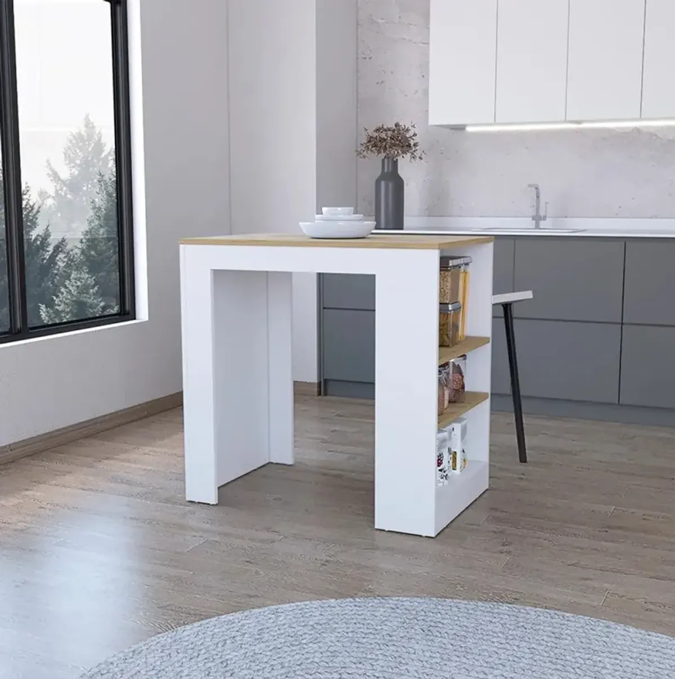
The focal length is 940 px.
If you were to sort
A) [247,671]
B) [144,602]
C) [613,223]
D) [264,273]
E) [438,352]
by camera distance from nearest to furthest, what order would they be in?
[247,671]
[144,602]
[438,352]
[264,273]
[613,223]

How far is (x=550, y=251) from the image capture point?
176 inches

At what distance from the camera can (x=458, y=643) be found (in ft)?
7.12

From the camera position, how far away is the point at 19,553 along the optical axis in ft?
9.14

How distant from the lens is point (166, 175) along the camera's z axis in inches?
183

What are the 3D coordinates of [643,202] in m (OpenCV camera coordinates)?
(1.57, -0.70, 4.81)

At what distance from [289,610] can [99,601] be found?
515 millimetres

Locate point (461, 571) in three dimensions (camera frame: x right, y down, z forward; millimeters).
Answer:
(347, 650, 2621)

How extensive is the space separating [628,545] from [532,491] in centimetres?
57

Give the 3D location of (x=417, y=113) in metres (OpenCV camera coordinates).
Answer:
(0.45, -1.28, 5.30)

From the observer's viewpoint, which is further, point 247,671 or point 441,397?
point 441,397

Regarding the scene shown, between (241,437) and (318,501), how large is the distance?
1.46 ft

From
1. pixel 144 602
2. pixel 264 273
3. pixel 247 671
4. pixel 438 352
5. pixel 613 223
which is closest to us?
pixel 247 671

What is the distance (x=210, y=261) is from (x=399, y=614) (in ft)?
4.51

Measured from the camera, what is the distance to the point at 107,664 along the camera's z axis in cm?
208

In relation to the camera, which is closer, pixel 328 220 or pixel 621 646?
pixel 621 646

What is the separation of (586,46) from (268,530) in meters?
2.89

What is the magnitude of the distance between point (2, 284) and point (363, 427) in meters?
1.71

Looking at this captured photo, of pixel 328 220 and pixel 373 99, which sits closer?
pixel 328 220

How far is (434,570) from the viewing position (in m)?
2.63

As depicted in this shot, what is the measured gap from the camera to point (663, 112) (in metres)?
4.41

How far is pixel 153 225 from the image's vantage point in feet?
15.0

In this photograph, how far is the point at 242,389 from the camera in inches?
137
